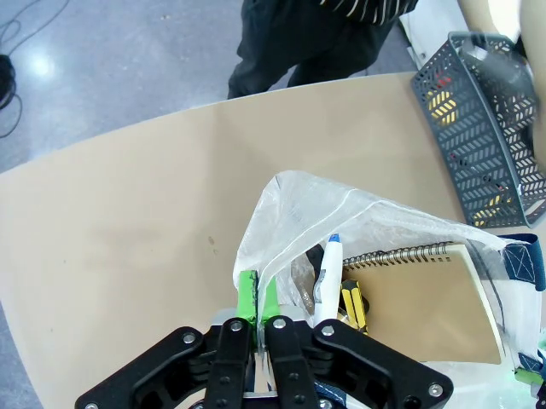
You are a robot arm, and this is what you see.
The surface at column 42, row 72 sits 1.196 metres from the camera.
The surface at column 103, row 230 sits 0.337 metres from the camera.
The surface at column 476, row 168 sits 0.353 metres from the camera.
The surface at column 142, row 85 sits 1.278 metres from the camera.
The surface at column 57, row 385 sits 0.290 metres from the camera.
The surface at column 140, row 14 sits 1.332 metres from the camera.
